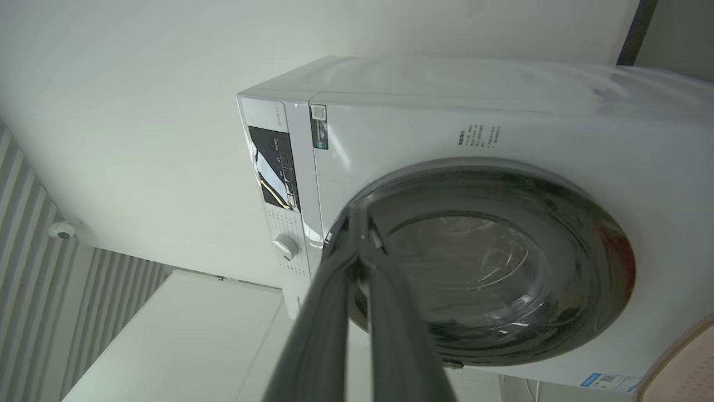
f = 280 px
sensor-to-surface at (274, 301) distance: 164.0 cm
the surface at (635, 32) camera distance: 69.4 cm
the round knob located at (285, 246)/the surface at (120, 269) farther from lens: The surface at (120, 269)
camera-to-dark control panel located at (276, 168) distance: 45.5 cm
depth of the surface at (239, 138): 111.6 cm
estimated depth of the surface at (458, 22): 78.0 cm
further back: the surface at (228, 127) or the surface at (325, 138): The surface at (228, 127)
